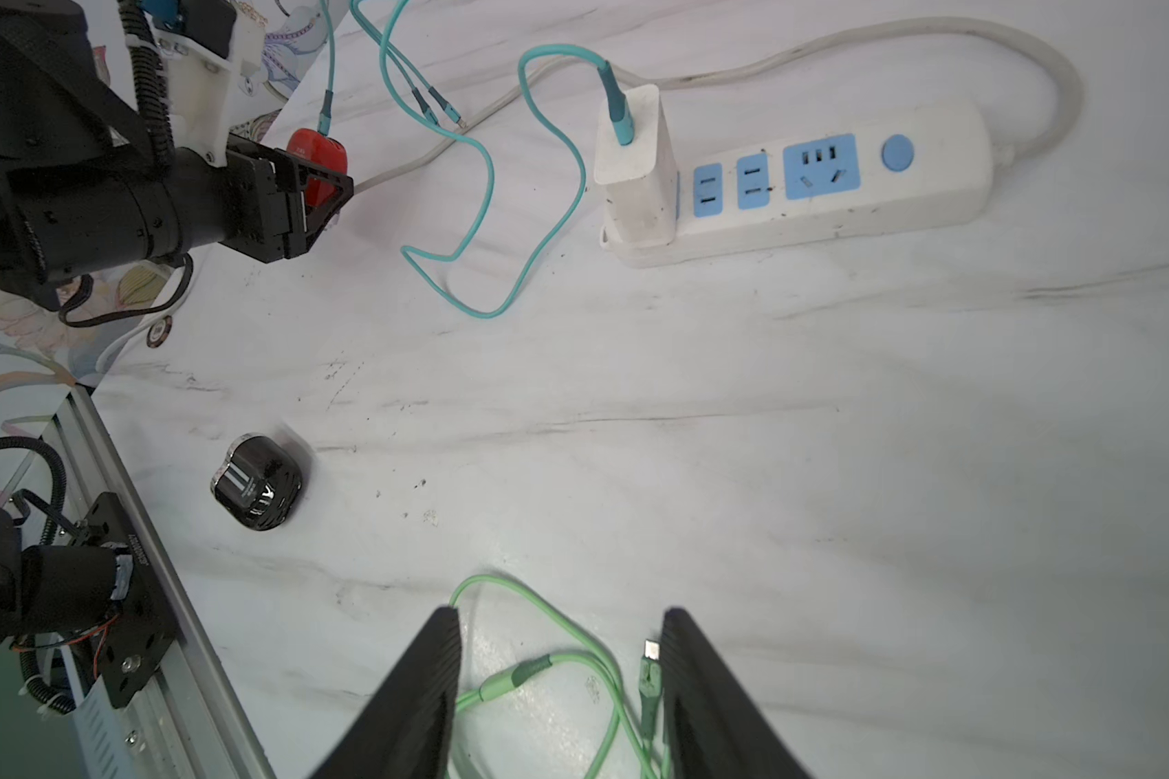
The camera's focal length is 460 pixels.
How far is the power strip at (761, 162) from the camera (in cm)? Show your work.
Real size ≈ 18.9 cm
Edges: (594, 181), (989, 138)
Size in the image = √((989 − 594)² + (181 − 138)²) = 397 px
Depth = focal length × real size ÷ size in the image = 460 × 18.9 ÷ 397 = 21.9 cm
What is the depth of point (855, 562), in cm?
21.0
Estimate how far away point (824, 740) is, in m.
0.196
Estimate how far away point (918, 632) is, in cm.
19.4
